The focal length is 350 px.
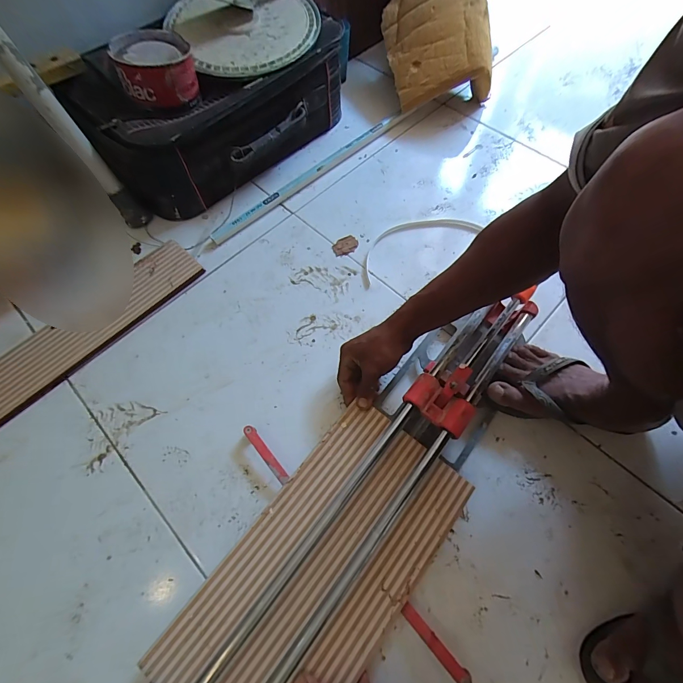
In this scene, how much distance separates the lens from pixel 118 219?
678 mm

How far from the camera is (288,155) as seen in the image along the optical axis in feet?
2.555

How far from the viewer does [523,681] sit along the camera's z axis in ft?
1.303

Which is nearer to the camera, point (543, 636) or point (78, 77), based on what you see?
point (543, 636)

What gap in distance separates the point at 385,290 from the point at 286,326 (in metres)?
0.189

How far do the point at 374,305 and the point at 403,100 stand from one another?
20.87 inches

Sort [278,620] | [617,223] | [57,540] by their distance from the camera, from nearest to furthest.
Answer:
[617,223], [278,620], [57,540]

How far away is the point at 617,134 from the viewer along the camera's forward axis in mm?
256

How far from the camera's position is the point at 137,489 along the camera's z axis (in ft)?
1.621

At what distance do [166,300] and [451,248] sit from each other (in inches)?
20.98

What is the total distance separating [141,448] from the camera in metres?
0.519

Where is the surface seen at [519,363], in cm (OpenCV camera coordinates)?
(26.1, 3.3, 50.9)

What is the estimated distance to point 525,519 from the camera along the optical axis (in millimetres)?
468

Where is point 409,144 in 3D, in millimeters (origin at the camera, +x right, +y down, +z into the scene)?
(160, -461, 813)

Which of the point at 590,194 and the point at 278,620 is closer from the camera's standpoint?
the point at 590,194

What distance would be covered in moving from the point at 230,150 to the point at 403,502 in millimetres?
661

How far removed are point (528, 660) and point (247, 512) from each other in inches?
14.97

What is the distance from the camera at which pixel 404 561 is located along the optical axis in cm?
42.5

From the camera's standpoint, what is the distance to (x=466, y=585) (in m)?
0.439

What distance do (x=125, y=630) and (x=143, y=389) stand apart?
0.310 meters

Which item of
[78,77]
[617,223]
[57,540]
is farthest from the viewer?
[78,77]

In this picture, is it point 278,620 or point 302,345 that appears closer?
point 278,620

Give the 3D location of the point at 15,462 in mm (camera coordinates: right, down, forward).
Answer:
(-481, 179, 514)
